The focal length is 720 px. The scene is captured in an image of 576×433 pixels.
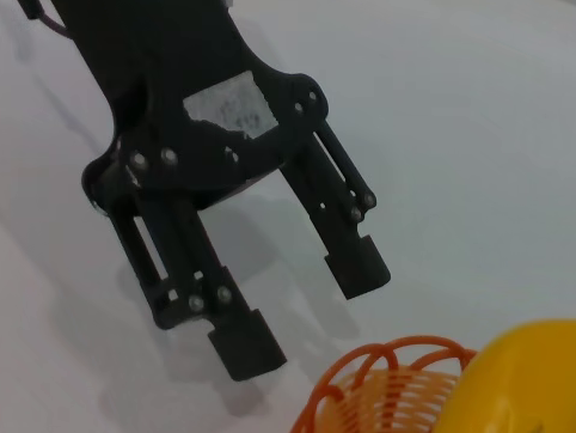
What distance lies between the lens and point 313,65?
0.42m

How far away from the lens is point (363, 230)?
35.1 cm

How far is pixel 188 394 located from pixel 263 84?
0.12 m

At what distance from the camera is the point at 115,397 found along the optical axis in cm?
25.6

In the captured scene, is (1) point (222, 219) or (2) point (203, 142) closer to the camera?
(2) point (203, 142)

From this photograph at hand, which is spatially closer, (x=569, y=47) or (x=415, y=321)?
(x=415, y=321)

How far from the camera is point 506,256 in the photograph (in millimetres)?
375

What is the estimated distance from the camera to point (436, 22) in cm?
50.2

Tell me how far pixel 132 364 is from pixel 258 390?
0.05 metres

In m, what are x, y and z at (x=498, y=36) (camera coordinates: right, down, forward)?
(0.151, -0.129, 0.521)

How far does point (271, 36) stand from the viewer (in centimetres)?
42.4

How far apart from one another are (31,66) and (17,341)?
14.2 centimetres

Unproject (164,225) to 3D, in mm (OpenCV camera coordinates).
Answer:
(-31, 2, 186)

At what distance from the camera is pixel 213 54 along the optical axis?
0.633ft

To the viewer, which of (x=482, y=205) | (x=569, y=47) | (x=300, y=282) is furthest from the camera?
(x=569, y=47)

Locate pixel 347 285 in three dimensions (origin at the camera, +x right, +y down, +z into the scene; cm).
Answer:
(2.0, 2.3, 24.3)

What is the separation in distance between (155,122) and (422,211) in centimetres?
21.8

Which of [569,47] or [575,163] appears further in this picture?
[569,47]

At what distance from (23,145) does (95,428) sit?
129mm

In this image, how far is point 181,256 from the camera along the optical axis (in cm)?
18.6

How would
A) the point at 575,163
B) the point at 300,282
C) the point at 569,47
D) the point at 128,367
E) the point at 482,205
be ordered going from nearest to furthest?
1. the point at 128,367
2. the point at 300,282
3. the point at 482,205
4. the point at 575,163
5. the point at 569,47

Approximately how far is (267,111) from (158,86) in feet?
0.10

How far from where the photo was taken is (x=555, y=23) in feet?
1.86
